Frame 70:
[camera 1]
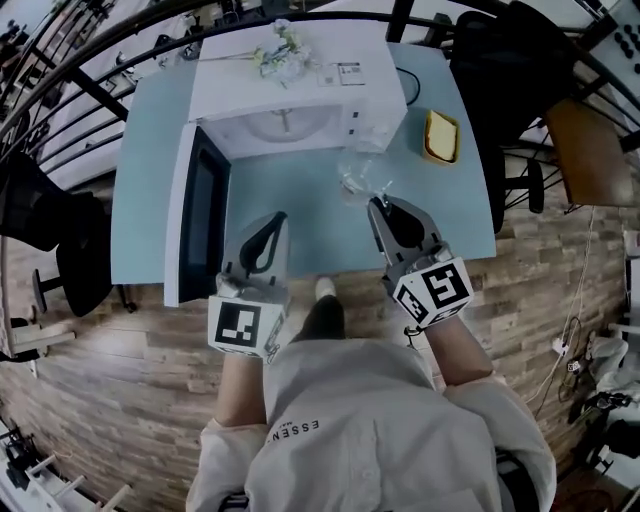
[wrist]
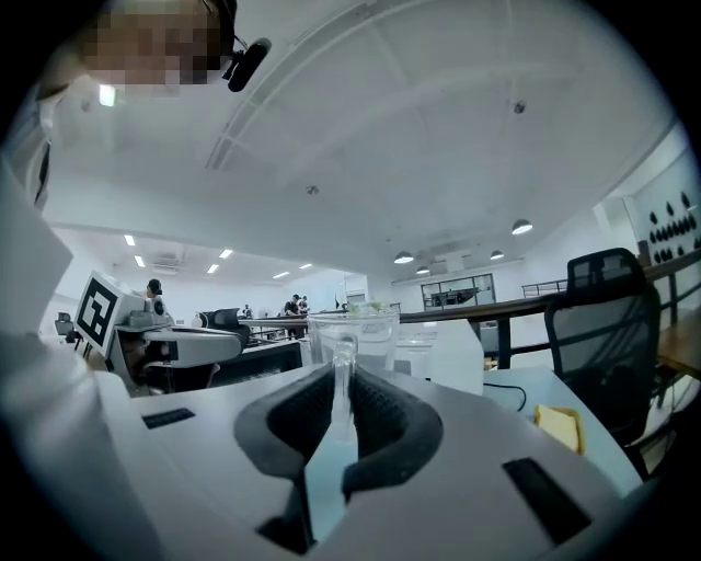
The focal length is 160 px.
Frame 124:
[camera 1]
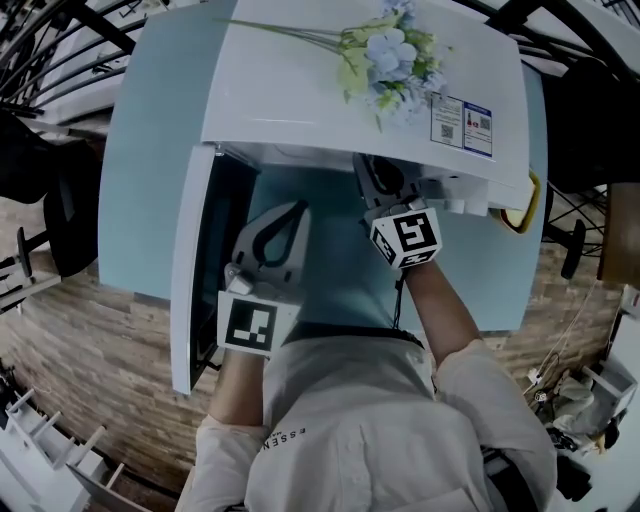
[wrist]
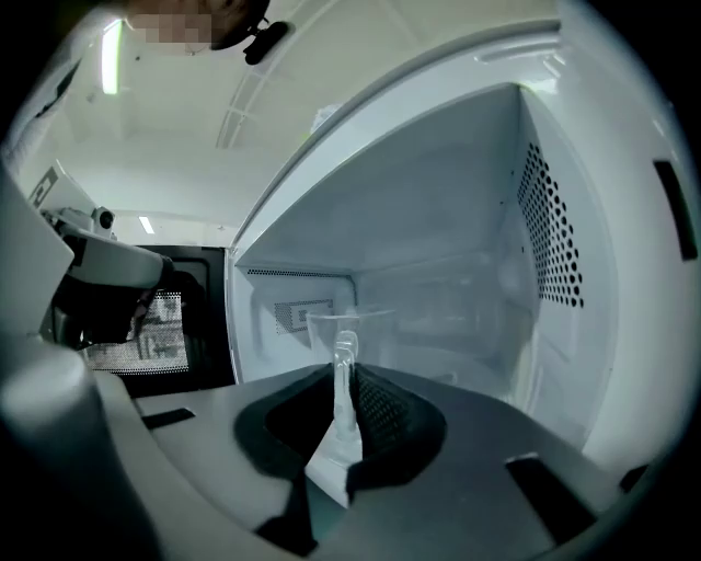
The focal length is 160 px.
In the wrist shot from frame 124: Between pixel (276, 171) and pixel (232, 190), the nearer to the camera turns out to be pixel (232, 190).
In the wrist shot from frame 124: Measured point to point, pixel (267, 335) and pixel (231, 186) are 278 centimeters apart.
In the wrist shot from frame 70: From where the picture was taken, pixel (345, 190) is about 302 centimeters away.
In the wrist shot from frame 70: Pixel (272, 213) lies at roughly 268 centimeters from the camera.
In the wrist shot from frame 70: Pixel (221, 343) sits 14 centimeters from the camera.
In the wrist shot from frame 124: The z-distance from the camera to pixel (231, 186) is 195 centimeters.
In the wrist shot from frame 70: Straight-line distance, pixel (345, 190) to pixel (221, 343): 343 centimeters.
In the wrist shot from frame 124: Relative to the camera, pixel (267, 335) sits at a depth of 24 centimeters.
